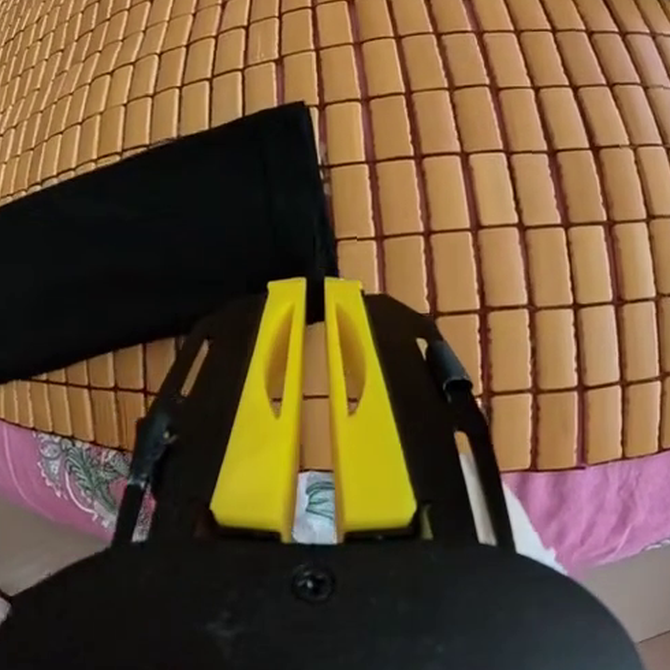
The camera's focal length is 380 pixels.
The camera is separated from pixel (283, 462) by 7.0cm.
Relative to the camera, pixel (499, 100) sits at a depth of 17.2cm.
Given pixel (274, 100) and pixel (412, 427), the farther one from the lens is pixel (274, 100).
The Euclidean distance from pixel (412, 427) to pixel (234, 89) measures 22.5cm.
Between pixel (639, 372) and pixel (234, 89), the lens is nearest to pixel (639, 372).
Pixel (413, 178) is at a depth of 18.1cm.
